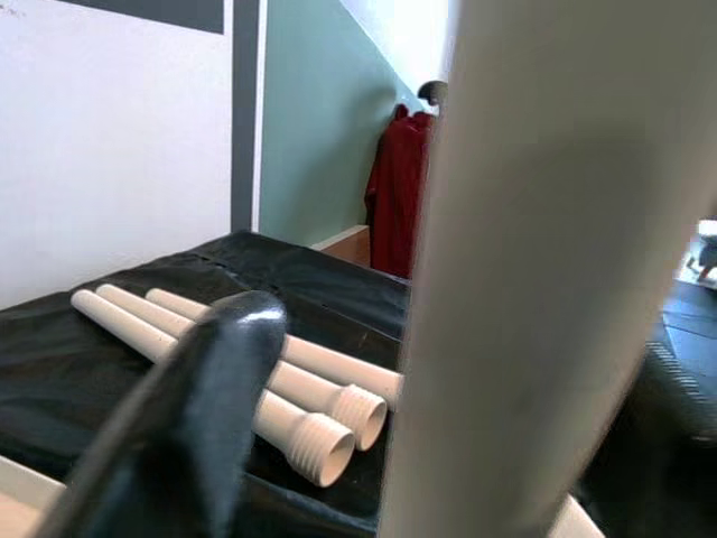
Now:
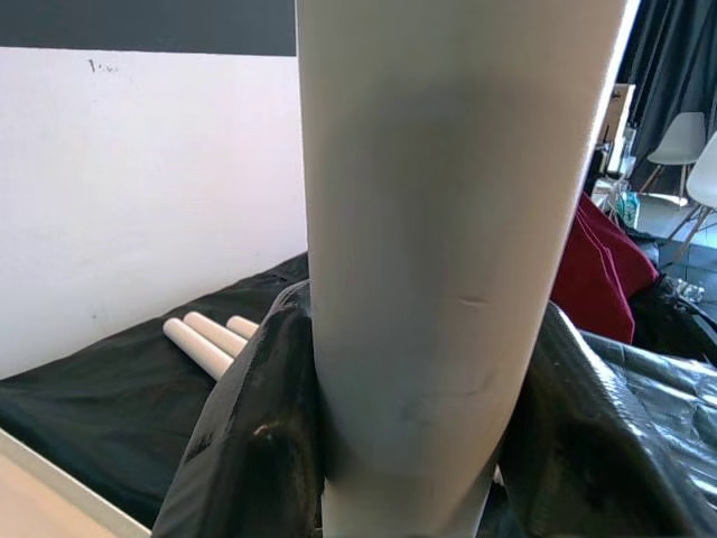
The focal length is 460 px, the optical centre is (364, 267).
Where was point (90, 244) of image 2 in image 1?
out of view
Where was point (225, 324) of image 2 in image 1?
[144, 296]
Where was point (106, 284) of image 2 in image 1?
[1, 254]
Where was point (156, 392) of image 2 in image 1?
[65, 361]
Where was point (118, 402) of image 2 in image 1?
[19, 372]
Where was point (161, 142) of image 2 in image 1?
[72, 105]
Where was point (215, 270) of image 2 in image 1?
[128, 250]
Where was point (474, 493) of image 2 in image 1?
on the gripper
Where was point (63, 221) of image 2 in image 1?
out of view
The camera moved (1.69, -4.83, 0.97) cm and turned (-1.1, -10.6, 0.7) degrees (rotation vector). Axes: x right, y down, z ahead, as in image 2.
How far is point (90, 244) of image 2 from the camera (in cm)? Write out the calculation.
In image 1: out of view, so can't triangulate
Estimated depth ≈ 63.5 cm
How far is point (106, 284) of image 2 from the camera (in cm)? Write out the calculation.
In image 1: (1, 254)
Lens distortion: small
With the camera's turn undone = (1, 254) rotated by (1.1, 10.6, -0.7) degrees = (122, 251)
Disparity in y = 251 - 284 = -33 px
Pixels from centre = 251 - 267 = -16 px
Depth = (focal length × move down - pixels from centre × move ahead) / disparity = (460 × (-4.83) - (-16) × 0.97) / (-33) = (-2221.8 - (-15.52)) / (-33) = -2206.28 / (-33) = 66.9 cm
